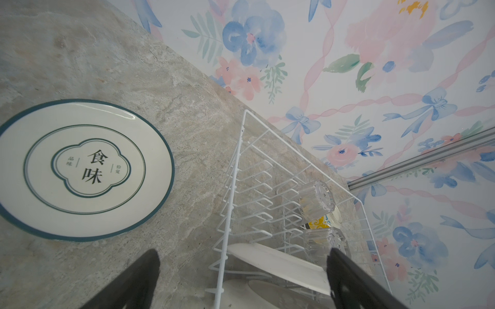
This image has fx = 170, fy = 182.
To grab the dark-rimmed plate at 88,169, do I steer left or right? Left
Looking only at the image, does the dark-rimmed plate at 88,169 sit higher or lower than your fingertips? Higher
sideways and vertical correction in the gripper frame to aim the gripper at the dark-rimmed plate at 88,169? Left by 199 millimeters, down by 24 millimeters
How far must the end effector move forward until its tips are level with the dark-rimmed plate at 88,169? 136 millimeters
